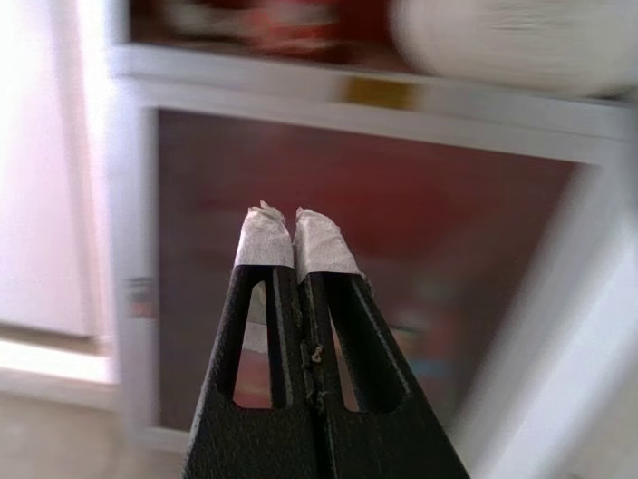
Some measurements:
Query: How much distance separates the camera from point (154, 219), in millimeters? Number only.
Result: 825
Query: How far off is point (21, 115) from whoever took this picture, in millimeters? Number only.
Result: 963
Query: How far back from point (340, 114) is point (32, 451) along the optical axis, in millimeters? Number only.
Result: 518
